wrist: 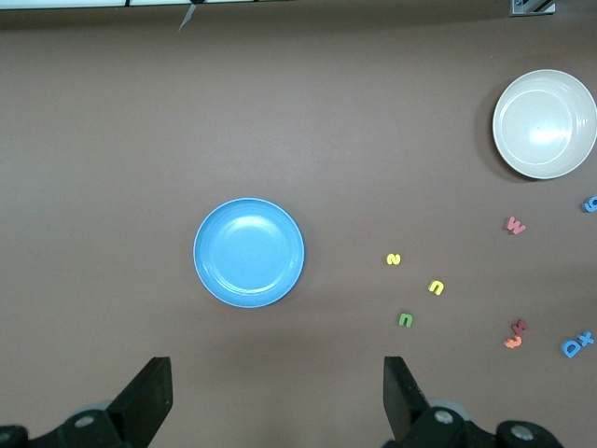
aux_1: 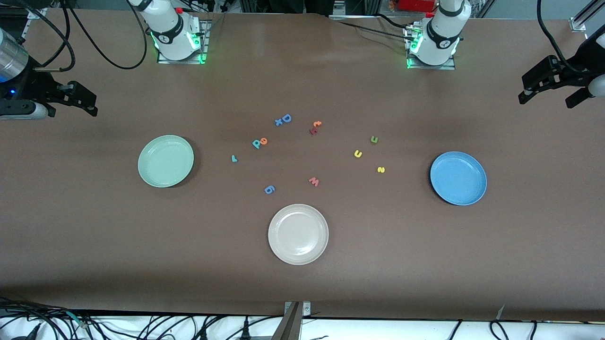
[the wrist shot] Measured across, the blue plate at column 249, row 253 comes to twenty centimetres.
